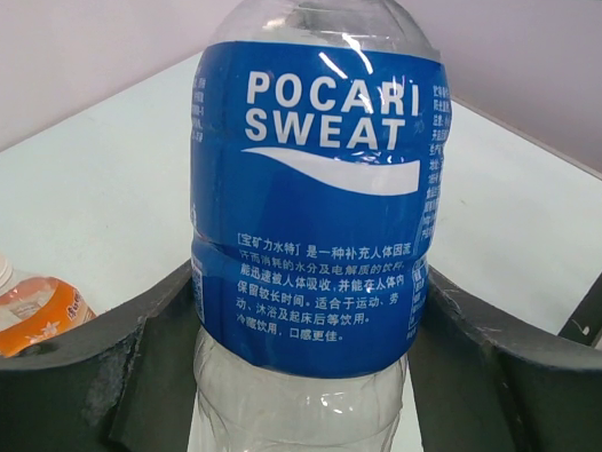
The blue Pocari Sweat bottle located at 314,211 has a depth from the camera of 8.9 cm.
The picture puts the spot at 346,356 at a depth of 9.7 cm.
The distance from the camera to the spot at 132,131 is 67.8 cm.
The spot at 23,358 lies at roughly 7.1 cm from the camera.
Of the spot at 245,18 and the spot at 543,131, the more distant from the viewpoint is the spot at 543,131.
